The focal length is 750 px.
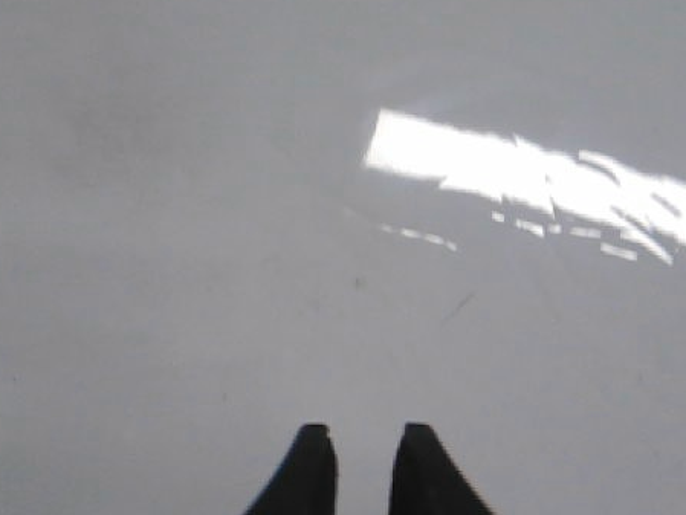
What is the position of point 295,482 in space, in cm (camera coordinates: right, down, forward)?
(-0.6, 2.7, 9.2)

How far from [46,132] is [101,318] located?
66 millimetres

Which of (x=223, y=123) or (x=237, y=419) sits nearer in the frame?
(x=237, y=419)

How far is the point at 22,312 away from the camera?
243 mm

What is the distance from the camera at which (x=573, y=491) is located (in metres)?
0.258

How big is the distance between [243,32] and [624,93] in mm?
150

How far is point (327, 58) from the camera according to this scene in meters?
0.281

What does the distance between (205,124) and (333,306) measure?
0.257ft

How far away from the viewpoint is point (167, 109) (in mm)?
267

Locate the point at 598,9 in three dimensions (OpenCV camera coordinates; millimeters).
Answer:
(103, -100, 304)

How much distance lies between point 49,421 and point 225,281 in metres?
0.068

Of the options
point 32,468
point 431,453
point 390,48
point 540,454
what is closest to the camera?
point 431,453

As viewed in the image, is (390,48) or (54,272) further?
(390,48)

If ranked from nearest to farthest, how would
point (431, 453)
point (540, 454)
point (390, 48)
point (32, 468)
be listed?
1. point (431, 453)
2. point (32, 468)
3. point (540, 454)
4. point (390, 48)

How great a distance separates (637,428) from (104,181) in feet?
0.673

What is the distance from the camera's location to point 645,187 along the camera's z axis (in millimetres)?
289

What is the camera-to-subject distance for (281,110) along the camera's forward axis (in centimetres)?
27.3

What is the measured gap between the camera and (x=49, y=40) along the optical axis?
0.873 feet

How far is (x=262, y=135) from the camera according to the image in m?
0.270

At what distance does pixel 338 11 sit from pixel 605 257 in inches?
5.39

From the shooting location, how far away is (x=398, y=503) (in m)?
0.106

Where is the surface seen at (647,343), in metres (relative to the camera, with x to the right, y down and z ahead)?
(0.112, 0.032, 0.275)
